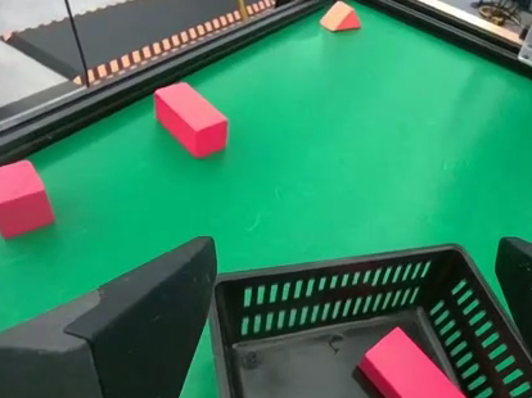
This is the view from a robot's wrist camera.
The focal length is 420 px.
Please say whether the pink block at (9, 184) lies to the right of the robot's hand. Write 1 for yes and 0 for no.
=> 0
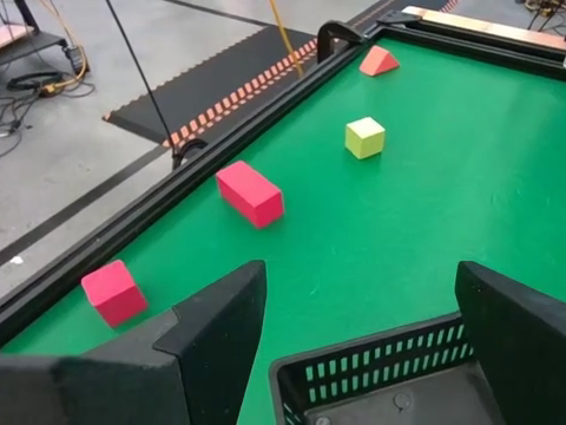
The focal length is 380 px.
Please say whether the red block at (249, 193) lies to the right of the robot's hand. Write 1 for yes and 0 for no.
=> 0
